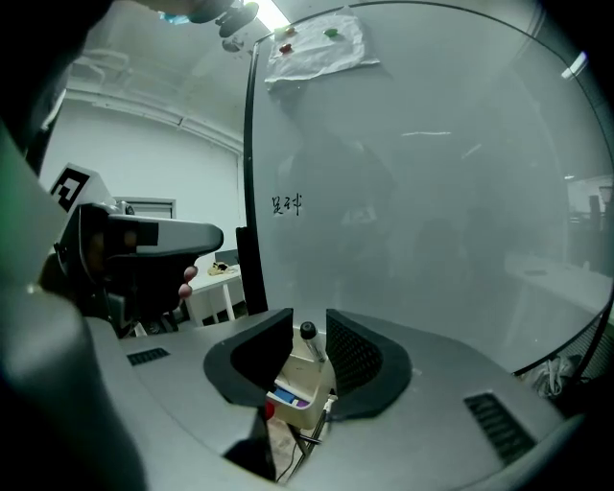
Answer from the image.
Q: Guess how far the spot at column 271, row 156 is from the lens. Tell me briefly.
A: It's 19.8 cm away.
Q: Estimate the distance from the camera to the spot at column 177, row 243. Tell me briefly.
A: The depth is 9.5 cm.
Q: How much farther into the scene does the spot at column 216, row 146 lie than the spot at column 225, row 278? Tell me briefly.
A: Depth difference is 47.8 cm.
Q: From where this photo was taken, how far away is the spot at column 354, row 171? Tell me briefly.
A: 15.6 cm, roughly.
